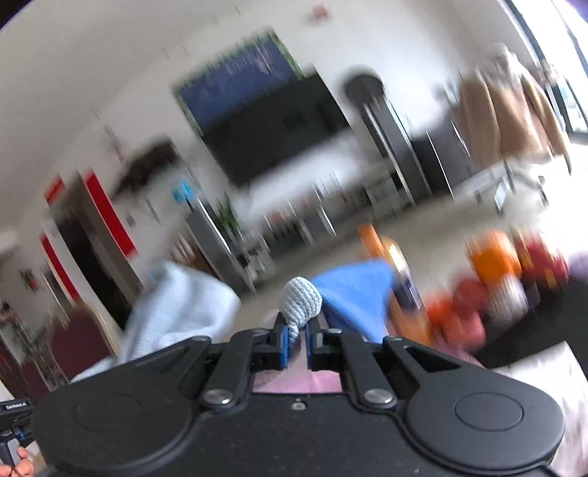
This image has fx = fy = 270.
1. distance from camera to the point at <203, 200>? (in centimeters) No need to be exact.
237 centimeters.
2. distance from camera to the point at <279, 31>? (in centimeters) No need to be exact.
189 centimeters.
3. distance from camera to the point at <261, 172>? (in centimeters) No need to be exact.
228 centimeters.
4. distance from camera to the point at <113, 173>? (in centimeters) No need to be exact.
227 centimeters.
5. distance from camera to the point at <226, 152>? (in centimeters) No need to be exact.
223 centimeters.
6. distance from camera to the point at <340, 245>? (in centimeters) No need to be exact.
244 centimeters.
